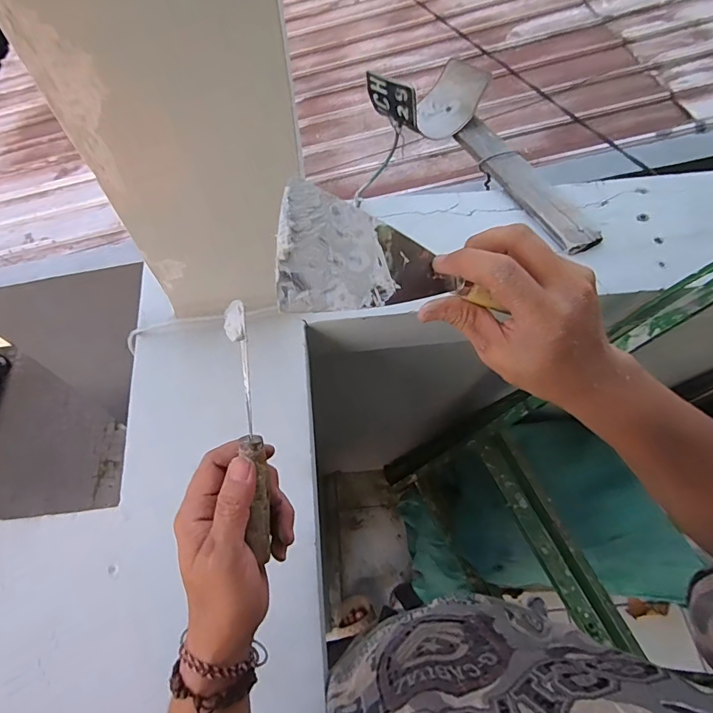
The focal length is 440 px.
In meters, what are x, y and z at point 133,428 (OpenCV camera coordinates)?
(-0.260, 0.083, 0.502)

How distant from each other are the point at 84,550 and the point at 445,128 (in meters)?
0.79

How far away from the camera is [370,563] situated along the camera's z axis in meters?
1.27

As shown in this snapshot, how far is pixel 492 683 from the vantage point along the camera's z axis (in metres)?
0.28

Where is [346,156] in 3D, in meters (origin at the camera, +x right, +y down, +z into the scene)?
(-0.057, -1.052, 2.282)

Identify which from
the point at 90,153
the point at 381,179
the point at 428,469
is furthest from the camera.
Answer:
the point at 381,179

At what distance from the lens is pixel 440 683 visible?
0.939ft

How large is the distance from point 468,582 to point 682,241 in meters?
0.84

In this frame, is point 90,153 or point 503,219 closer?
point 90,153

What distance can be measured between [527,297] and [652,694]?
0.21 metres

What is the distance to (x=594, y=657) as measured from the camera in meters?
0.29

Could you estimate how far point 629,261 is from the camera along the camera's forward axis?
643 millimetres

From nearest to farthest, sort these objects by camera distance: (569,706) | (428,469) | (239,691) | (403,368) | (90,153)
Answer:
(569,706) < (239,691) < (90,153) < (403,368) < (428,469)

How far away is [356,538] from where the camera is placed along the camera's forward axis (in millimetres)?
1293

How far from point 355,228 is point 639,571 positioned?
110.5 cm

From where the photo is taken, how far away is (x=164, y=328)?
56.7 cm

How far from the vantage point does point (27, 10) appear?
28.8 cm

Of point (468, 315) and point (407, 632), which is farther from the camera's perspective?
point (407, 632)

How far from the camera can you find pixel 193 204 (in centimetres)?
44.9

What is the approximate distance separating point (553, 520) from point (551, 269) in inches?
30.67

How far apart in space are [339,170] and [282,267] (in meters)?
2.28

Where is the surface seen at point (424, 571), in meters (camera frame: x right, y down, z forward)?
(0.176, 0.562, 1.168)

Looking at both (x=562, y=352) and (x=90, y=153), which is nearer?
(x=562, y=352)
